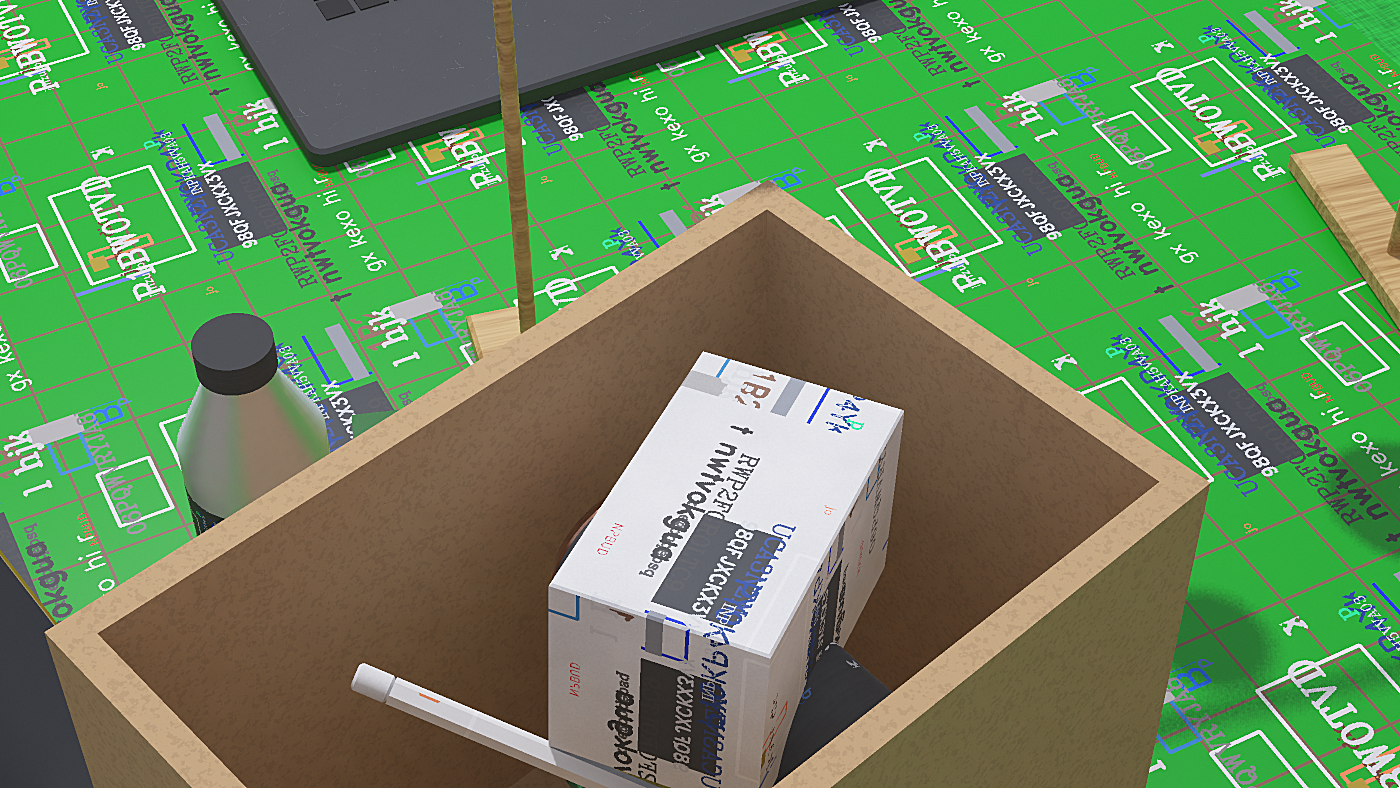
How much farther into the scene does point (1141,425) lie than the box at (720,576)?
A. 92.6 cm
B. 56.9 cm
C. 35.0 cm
C. 35.0 cm
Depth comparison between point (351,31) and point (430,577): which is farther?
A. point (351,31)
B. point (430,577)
A. point (351,31)
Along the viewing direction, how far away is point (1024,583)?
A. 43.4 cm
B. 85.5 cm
B. 85.5 cm
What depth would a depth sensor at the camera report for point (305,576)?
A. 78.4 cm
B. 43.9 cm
A. 78.4 cm
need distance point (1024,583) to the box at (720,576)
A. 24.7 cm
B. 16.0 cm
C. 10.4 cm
B. 16.0 cm
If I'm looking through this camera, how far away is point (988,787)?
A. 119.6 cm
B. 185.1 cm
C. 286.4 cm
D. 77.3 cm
D. 77.3 cm
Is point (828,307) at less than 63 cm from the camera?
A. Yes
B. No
B. No
